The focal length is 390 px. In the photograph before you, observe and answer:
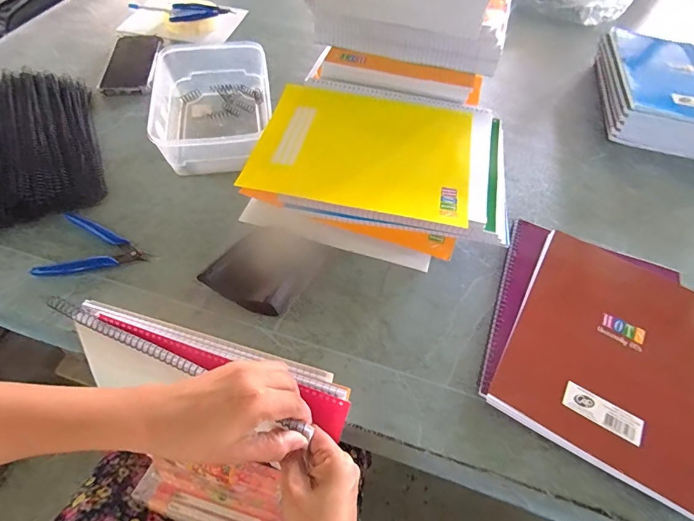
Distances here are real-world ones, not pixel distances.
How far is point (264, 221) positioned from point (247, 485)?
298 mm

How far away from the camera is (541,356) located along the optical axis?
41.0cm

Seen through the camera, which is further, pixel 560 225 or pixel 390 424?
pixel 560 225

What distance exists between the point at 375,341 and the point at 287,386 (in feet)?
0.447

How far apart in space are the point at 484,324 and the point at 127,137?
0.563 meters

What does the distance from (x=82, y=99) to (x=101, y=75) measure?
0.242ft

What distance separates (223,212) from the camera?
515 millimetres

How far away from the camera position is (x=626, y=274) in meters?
0.467

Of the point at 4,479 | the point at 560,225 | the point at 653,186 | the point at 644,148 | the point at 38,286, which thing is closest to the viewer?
the point at 38,286

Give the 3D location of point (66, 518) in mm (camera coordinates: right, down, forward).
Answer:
(-318, 292, 443)

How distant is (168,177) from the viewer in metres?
0.542

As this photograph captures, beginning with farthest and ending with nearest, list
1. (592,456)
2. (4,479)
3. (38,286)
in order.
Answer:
(4,479)
(38,286)
(592,456)

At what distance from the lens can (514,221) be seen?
1.710 ft

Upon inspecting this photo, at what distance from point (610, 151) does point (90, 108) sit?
2.723 ft

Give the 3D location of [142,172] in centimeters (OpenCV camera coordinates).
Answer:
(-28.6, -12.3, 54.7)

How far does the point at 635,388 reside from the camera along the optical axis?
391 millimetres

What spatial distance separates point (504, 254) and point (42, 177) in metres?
0.598

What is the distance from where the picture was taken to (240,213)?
0.513 metres

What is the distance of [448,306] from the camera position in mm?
449

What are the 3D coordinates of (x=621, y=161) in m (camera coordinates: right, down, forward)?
(0.428, -0.154, 0.610)

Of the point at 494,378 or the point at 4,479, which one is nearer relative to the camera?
the point at 494,378

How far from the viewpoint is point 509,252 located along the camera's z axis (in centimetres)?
48.7

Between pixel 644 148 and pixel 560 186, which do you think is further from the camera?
pixel 644 148
